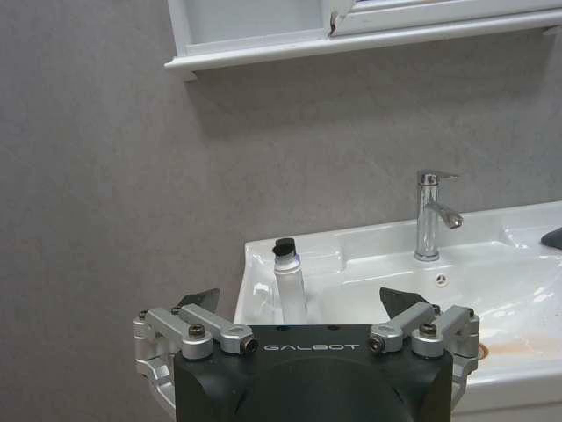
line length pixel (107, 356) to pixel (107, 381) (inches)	2.9
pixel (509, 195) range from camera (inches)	28.7
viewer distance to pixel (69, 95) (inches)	24.8
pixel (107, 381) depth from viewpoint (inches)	31.0
